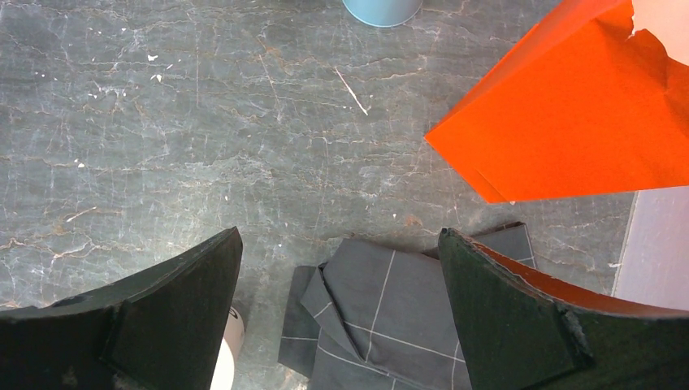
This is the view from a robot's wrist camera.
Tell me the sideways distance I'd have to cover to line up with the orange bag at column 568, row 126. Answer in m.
Right: 0.152 m.
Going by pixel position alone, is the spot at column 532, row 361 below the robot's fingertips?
Yes.
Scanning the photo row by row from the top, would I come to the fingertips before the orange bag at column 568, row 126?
No.
